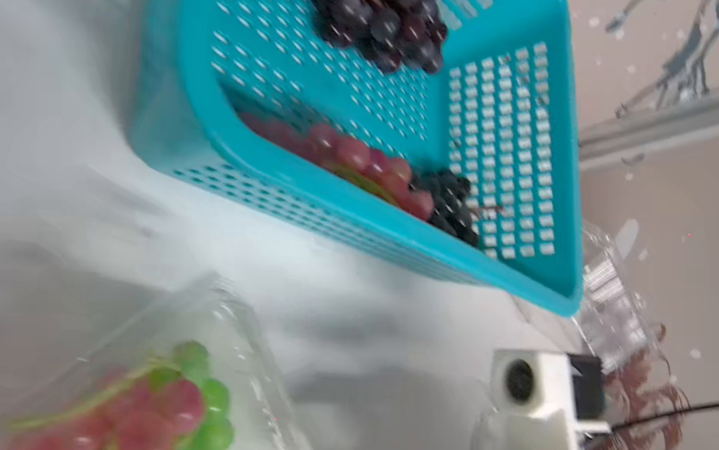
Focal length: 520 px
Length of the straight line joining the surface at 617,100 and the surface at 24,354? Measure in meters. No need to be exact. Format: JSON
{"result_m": 0.80}
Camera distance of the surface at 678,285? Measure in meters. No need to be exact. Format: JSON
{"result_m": 0.73}
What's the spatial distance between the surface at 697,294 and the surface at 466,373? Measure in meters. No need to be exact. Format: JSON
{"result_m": 0.40}
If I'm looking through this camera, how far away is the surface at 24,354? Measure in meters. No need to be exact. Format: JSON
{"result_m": 0.19}
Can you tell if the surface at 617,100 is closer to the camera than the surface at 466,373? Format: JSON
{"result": false}
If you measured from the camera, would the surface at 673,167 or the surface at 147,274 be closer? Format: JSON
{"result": "surface at 147,274"}
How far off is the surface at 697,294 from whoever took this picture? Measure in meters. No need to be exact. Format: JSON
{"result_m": 0.72}
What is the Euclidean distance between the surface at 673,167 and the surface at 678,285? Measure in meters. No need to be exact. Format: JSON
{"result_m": 0.16}
